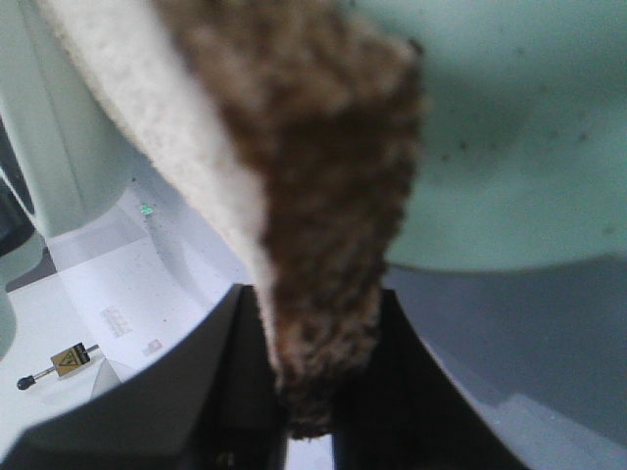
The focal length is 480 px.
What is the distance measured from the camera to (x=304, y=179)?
63 millimetres

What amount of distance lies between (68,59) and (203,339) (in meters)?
0.116

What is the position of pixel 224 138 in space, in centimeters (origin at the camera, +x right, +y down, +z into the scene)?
(-1.2, -1.0, 6.4)

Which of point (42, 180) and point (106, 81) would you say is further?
point (42, 180)

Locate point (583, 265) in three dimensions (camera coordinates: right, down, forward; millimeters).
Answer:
(49, 9, 89)

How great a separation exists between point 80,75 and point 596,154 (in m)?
0.154

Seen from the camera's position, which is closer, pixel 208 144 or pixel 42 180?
pixel 208 144

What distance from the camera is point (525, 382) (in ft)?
0.359

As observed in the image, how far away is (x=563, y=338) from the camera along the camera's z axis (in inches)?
3.84

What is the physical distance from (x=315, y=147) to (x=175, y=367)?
4.6 cm

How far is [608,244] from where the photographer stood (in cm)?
8.4

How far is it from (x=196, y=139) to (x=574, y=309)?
0.250 feet

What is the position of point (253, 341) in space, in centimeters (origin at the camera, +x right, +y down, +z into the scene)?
(-1.2, 2.5, 9.5)

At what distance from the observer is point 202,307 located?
0.845ft

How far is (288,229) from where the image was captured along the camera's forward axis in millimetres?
65

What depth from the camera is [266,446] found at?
0.077 meters

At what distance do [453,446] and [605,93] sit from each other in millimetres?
56

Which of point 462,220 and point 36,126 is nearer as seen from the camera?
point 462,220

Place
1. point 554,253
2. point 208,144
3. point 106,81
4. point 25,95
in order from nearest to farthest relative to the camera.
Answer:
point 208,144 < point 554,253 < point 106,81 < point 25,95

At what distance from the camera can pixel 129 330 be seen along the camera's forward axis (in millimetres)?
450

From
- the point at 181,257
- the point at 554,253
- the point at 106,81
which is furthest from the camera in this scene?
the point at 181,257

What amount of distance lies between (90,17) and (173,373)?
7.9 cm

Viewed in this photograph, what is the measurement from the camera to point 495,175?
0.310ft
